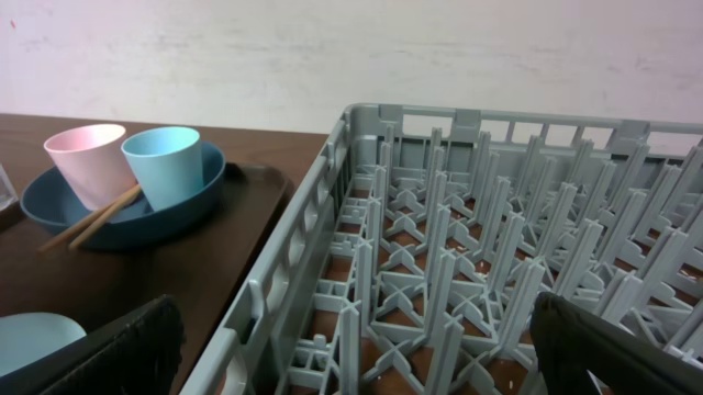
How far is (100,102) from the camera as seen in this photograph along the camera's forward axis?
0.66m

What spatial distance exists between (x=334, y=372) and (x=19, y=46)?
2.584 ft

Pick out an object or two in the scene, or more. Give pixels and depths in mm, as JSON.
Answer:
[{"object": "plate", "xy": [131, 224], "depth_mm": 328}]

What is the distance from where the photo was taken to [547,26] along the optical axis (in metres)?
0.49

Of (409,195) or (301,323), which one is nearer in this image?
(301,323)

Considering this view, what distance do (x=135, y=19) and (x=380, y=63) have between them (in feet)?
1.32

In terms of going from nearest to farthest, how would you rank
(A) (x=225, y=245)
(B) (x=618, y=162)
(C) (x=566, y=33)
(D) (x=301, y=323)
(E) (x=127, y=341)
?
(E) (x=127, y=341), (D) (x=301, y=323), (A) (x=225, y=245), (B) (x=618, y=162), (C) (x=566, y=33)

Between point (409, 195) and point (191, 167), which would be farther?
point (409, 195)

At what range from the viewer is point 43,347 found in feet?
0.75

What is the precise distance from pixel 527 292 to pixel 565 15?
440 millimetres

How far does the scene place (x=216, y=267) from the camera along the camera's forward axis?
13.27 inches

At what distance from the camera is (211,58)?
583 mm

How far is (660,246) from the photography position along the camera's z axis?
26.6cm

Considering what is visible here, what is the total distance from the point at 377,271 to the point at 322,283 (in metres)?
0.05

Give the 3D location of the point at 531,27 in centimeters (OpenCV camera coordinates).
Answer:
(25.5, -23.5, 49.3)

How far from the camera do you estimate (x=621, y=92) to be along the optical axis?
0.52 metres

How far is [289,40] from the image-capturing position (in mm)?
551

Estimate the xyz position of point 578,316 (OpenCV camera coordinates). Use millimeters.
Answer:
(50, 26, 77)
